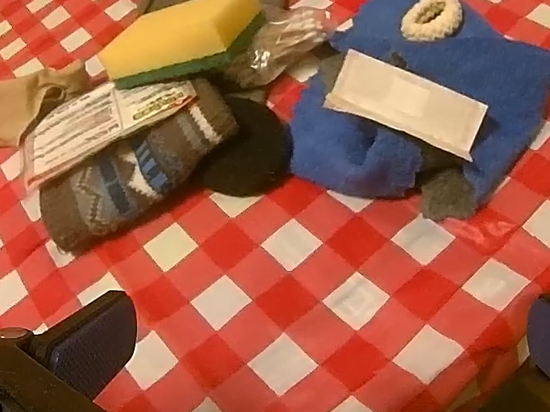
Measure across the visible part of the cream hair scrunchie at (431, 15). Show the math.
Real size ≈ 4.6 cm
Edges: (403, 16), (463, 16)
Apparent size = 463 - 403 = 60 px
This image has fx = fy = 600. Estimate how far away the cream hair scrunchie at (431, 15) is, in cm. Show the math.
Depth = focal length * real size / apparent size = 600 * 4.6 / 60 = 46.0 cm
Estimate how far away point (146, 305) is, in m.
0.34
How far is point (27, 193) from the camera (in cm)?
41.3
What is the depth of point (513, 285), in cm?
31.1
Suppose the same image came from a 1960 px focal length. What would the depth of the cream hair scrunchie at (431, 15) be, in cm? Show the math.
Depth = focal length * real size / apparent size = 1960 * 4.6 / 60 = 150.3 cm
